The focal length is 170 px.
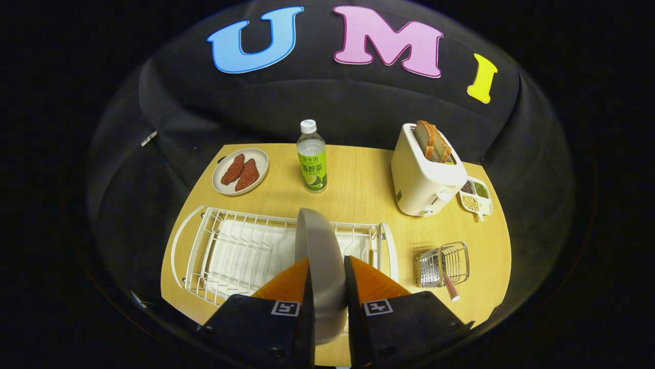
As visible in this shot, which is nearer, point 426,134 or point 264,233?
point 426,134

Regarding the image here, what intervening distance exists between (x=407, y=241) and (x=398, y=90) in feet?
1.62

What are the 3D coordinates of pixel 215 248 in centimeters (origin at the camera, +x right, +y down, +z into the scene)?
(-28.4, 15.9, 31.2)

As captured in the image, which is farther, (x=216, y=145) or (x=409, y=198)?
(x=216, y=145)

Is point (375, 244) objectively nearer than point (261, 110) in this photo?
Yes

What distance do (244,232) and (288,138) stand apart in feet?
1.35

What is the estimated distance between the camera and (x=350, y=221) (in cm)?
37.9

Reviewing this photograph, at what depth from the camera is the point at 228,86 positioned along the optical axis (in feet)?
1.18

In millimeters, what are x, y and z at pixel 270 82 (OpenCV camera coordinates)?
(-185, -378, 377)

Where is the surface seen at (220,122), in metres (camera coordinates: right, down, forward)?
(-0.434, -0.308, 0.490)

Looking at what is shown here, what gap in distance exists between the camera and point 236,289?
254 mm

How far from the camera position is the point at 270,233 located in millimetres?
350

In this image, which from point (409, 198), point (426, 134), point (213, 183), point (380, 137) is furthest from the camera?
point (380, 137)

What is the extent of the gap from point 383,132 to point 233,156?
53.3 cm

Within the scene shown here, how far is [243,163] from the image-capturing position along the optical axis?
1.581 ft

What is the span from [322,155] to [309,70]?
0.32 meters

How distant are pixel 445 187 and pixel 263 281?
420mm

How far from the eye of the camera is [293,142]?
598 mm

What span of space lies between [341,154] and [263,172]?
255 millimetres

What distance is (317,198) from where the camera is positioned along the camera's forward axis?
42.3cm

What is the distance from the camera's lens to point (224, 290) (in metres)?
0.25

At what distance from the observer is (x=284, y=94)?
421 millimetres

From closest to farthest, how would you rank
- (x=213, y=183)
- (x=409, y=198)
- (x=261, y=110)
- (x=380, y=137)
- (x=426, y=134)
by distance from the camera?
(x=426, y=134), (x=409, y=198), (x=213, y=183), (x=261, y=110), (x=380, y=137)
